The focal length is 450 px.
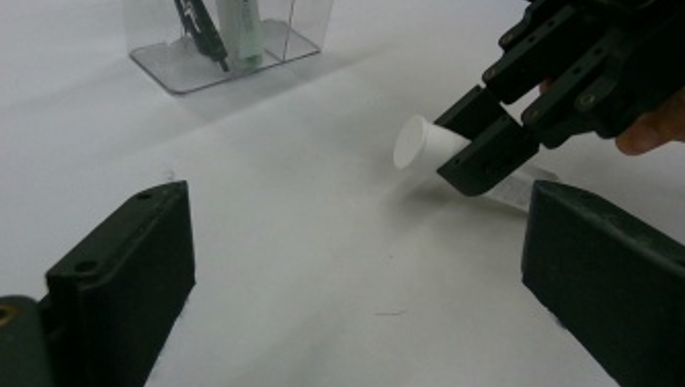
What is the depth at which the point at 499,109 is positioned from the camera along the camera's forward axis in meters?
0.226

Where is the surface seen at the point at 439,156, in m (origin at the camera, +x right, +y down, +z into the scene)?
(0.045, -0.017, 0.211)

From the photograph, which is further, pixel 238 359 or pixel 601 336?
pixel 238 359

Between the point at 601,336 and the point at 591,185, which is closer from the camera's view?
the point at 601,336

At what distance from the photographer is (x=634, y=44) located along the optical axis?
0.162m

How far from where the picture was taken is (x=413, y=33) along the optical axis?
1.296 ft

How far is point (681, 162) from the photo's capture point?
333 millimetres

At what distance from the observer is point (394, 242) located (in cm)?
21.3

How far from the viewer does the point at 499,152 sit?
0.658 ft

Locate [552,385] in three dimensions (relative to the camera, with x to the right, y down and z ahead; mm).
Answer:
(82, 75, 180)

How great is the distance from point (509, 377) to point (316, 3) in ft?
0.798

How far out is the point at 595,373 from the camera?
18.8 cm

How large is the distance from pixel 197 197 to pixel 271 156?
0.159 ft

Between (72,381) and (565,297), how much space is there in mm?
87

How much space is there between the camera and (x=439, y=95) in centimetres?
32.5

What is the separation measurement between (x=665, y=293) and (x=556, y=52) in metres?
0.178

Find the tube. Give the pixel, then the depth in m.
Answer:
[423,144], 0.207 m

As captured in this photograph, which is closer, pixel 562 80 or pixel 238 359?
pixel 238 359
